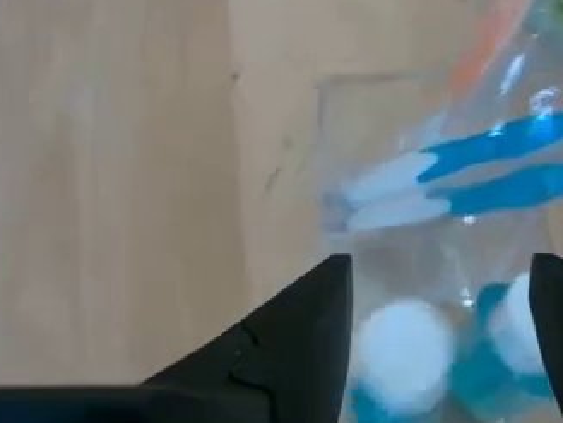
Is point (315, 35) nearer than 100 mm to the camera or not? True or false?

false

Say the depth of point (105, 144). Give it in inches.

11.0 in from the camera.

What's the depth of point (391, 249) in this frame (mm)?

237 mm.

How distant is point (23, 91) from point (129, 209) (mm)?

92 mm

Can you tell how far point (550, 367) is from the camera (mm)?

I'd estimate 91 mm.

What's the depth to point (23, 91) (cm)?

Somewhere near 29.9 cm.

